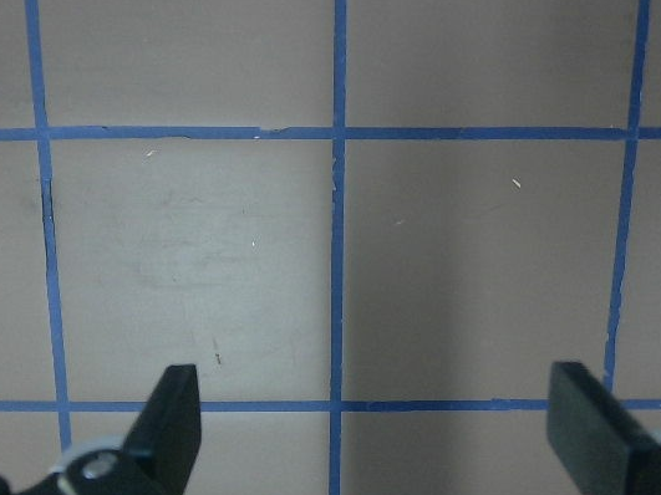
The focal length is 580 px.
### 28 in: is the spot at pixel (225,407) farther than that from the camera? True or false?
False.

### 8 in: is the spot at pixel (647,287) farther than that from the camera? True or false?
True.

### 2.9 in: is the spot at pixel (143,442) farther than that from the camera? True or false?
True.

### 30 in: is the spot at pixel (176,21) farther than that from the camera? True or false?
False.

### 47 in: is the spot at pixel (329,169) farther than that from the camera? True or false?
False.

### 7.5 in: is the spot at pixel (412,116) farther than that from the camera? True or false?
True.

